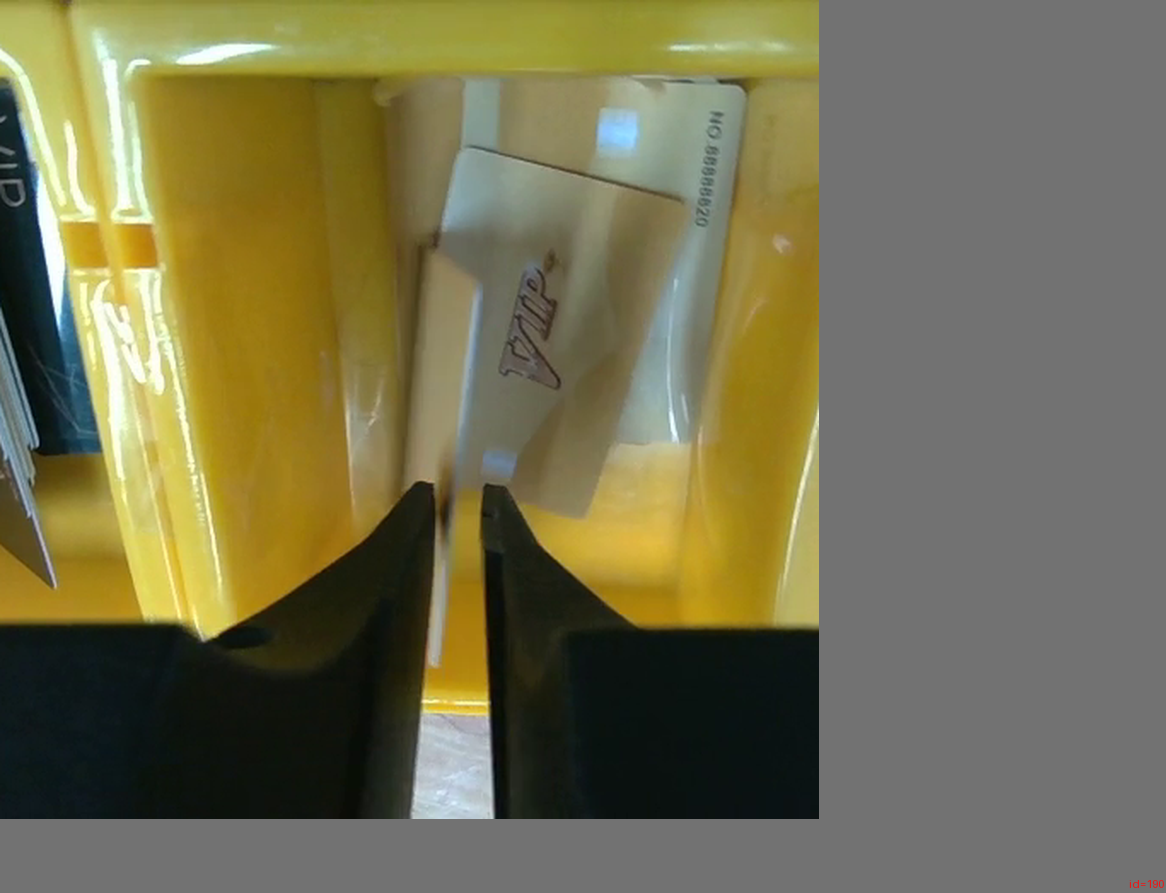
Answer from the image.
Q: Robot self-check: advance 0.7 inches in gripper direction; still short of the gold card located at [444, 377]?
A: Yes
